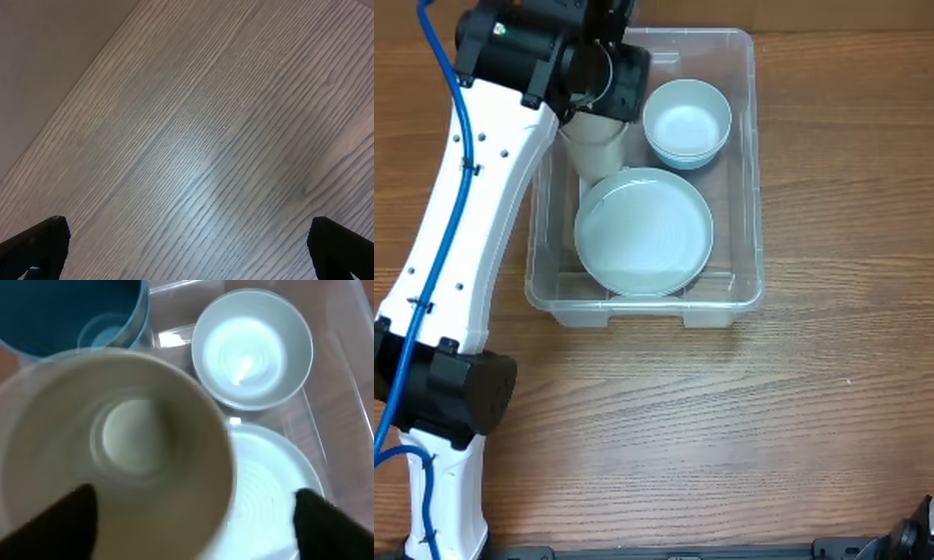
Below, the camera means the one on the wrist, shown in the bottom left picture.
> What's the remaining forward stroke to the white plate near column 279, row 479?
18.9 cm.
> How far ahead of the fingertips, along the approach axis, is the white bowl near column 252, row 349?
26.1 cm.
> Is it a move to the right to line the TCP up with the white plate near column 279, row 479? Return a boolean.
True
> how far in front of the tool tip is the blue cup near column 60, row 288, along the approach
15.9 cm.
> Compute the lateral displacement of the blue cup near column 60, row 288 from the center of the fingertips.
9.8 cm to the left.
